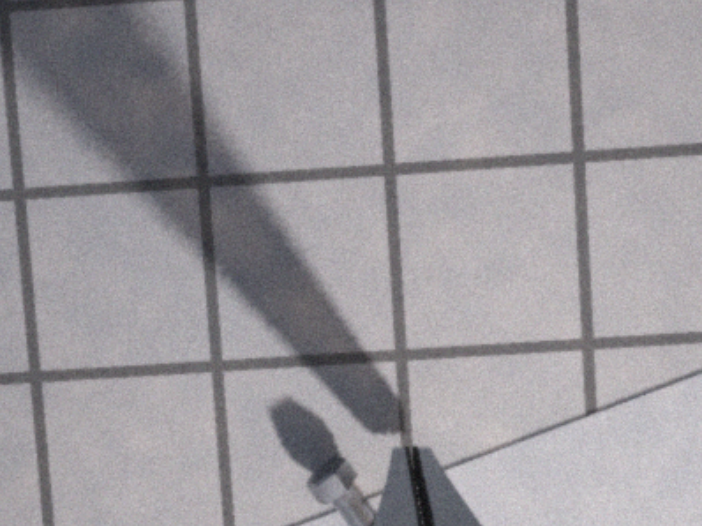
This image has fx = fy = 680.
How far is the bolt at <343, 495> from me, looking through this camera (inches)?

About 5.9in.

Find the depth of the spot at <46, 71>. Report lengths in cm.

About 14.8cm.

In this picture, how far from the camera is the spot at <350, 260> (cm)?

About 15.2cm.

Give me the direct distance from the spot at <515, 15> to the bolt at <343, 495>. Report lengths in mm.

About 111mm.

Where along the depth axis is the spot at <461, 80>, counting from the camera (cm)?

About 14.8cm.

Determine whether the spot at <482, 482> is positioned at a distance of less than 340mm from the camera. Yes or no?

Yes.

